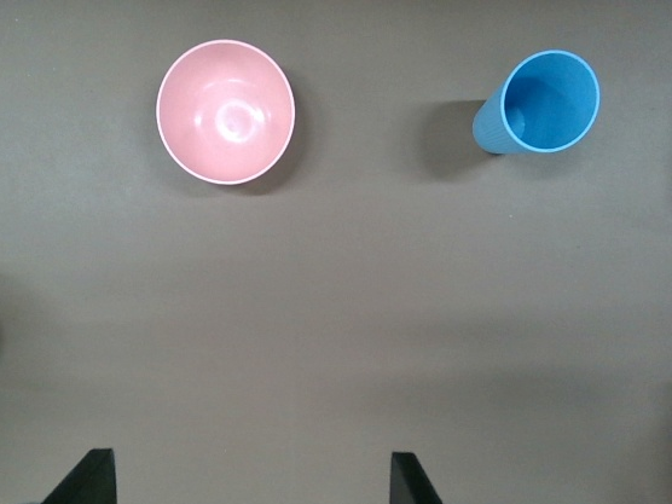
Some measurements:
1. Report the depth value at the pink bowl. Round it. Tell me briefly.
49 cm or so.
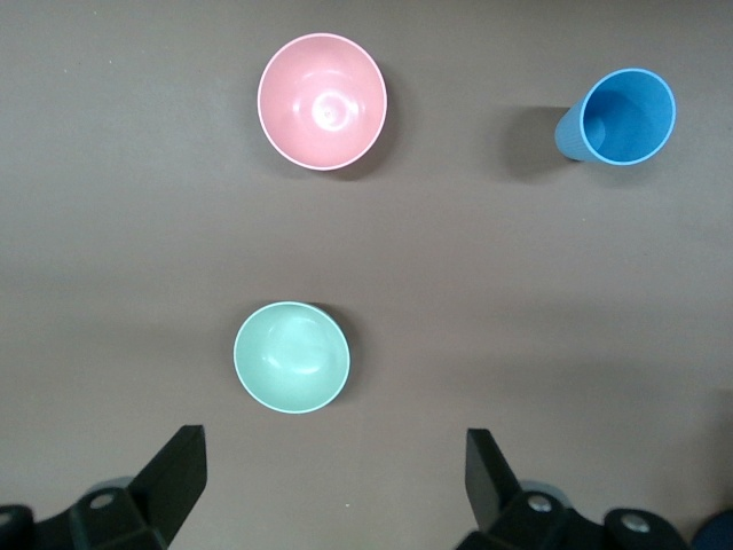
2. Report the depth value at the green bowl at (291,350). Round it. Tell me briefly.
56 cm or so.
